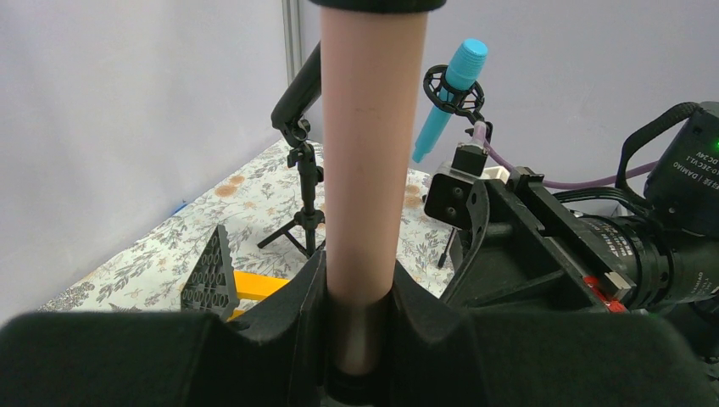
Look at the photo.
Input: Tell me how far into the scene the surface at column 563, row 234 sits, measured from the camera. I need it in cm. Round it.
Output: It's 18 centimetres away.
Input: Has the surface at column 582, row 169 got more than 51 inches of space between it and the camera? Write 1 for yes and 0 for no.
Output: 0
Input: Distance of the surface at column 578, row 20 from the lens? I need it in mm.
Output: About 587 millimetres.
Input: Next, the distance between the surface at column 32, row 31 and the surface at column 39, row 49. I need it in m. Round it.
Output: Estimated: 0.02 metres.
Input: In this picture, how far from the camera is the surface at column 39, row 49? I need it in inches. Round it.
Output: Maybe 16 inches.
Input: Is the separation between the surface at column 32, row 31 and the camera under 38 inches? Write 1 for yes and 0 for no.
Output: 1
